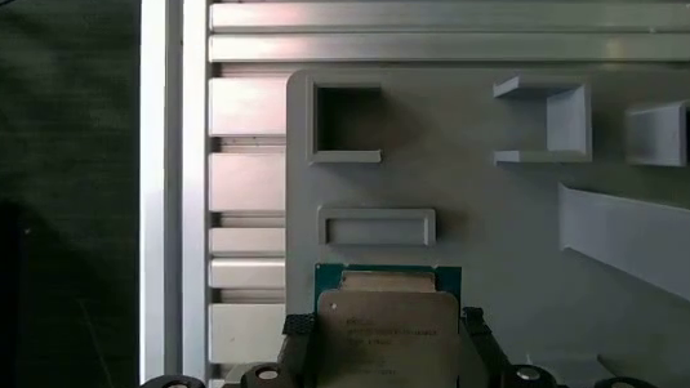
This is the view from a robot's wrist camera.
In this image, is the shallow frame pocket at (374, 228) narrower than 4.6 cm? yes
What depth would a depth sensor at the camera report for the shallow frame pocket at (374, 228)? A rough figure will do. ~25 cm
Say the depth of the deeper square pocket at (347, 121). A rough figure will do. ~27 cm
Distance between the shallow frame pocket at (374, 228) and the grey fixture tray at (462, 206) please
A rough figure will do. ~5 cm
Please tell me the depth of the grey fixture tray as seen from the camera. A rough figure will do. ~26 cm
